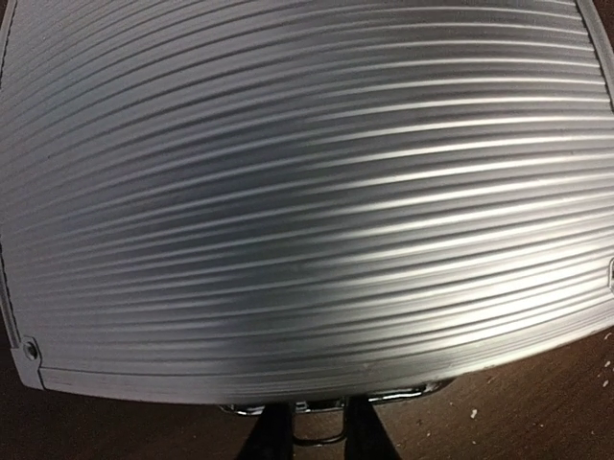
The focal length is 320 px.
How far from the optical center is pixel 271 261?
63mm

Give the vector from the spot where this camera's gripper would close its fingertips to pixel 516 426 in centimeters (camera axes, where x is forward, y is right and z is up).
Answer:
(3.1, 10.2, -4.3)

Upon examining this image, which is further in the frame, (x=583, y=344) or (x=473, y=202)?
(x=583, y=344)

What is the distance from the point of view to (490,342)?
0.060m

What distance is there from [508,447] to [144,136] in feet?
0.668

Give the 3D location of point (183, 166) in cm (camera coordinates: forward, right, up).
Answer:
(6.2, -2.7, 1.5)

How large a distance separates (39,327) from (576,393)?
23.5cm

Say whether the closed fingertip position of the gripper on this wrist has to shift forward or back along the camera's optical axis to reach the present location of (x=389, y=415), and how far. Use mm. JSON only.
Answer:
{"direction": "forward", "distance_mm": 35}

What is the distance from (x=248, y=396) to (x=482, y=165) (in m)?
0.070

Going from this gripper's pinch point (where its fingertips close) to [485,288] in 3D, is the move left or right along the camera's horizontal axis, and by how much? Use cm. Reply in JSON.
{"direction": "right", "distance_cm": 3.4}

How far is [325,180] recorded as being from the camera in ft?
0.197

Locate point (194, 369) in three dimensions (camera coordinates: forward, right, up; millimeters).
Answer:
(66, -27, -29)

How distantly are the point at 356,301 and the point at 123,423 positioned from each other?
170 millimetres

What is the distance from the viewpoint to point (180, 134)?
62 mm

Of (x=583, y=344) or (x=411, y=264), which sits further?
(x=583, y=344)

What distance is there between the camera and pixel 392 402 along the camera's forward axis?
0.420 ft

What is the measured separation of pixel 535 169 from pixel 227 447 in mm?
171

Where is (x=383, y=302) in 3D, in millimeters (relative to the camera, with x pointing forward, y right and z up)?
(62, 13, -12)

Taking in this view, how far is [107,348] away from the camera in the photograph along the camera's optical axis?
68 mm

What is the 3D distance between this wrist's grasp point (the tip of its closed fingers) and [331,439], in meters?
0.055

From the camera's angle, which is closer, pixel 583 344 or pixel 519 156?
pixel 519 156

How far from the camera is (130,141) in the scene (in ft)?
0.207

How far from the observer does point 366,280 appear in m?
0.061

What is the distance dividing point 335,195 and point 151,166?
0.040 meters

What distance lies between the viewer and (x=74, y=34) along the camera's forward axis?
0.062 metres
